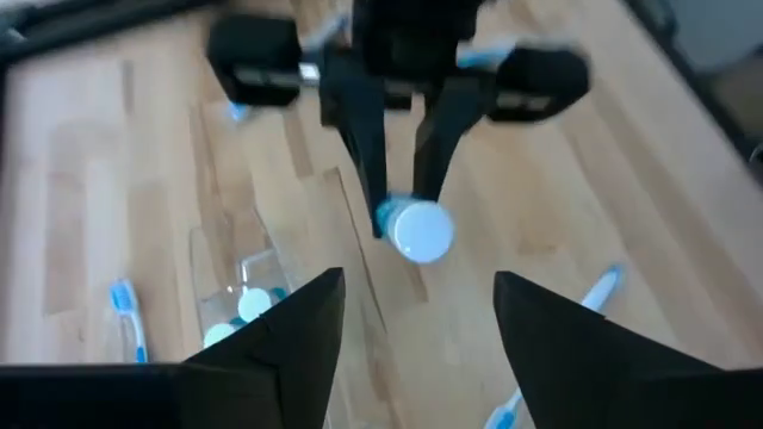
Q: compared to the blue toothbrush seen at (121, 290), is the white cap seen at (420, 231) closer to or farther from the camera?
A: Closer
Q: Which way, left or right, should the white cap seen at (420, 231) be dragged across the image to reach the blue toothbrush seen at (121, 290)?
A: Left
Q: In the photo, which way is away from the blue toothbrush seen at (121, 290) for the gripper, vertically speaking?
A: Up
